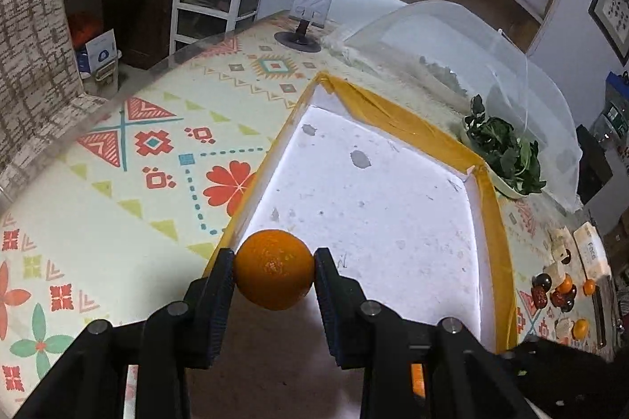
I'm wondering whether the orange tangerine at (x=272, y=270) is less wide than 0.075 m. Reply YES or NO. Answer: YES
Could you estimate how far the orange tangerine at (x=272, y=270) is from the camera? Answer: Depth: 4.0 in.
